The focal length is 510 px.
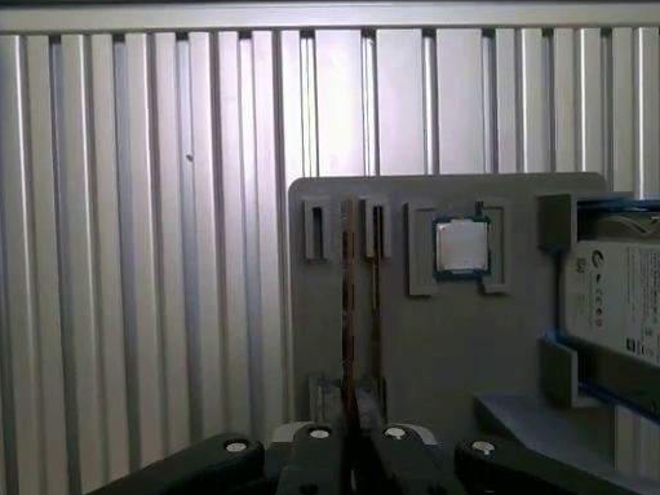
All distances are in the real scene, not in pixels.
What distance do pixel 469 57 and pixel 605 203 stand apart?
12.4cm

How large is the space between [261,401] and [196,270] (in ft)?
0.31

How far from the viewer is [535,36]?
332 millimetres

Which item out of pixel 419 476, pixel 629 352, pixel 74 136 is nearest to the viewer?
pixel 419 476

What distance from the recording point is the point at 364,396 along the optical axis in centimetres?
14.9

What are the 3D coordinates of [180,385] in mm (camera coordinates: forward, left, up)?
(324, 96, -88)

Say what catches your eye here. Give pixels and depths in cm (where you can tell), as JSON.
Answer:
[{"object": "small square silver processor chip", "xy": [463, 247], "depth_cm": 31.5}, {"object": "flat grey holder plate", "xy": [438, 350], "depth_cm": 32.9}, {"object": "ribbed metal desk", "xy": [129, 247], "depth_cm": 31.8}, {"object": "ram", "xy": [348, 297]}]

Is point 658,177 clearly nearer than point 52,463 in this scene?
No

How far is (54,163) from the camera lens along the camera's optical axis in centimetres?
31.2

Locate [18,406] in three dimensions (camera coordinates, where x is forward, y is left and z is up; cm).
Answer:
(31.6, 19.8, -10.1)

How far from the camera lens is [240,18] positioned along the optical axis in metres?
0.32

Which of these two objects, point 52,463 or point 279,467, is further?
point 52,463

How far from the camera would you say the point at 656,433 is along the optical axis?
352mm

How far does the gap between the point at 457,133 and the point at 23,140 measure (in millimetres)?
275

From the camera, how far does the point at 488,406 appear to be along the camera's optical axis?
317 mm

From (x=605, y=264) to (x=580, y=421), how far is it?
0.394 feet

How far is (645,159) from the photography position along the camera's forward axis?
0.34m

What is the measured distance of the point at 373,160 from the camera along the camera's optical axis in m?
0.33
